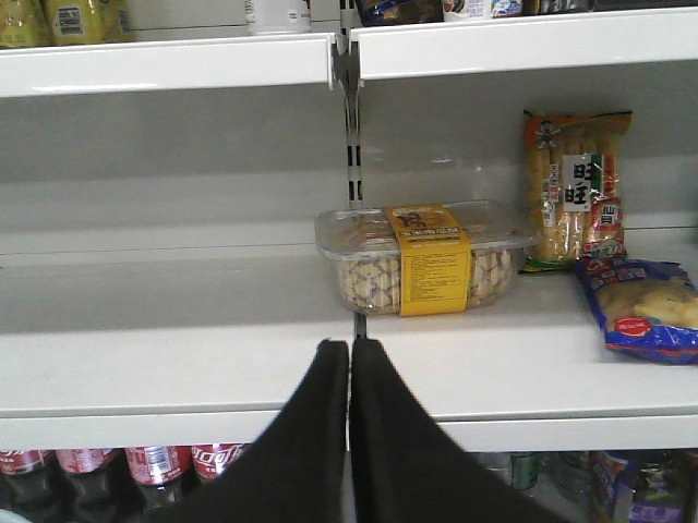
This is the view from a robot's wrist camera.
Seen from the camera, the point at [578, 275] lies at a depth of 64.8 centimetres.
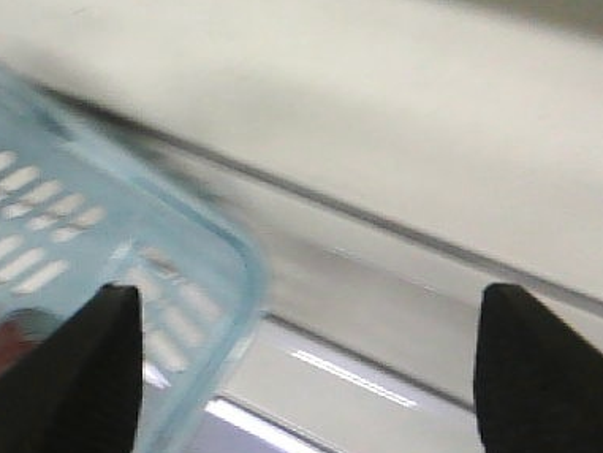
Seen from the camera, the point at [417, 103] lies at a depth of 37.7 centimetres.
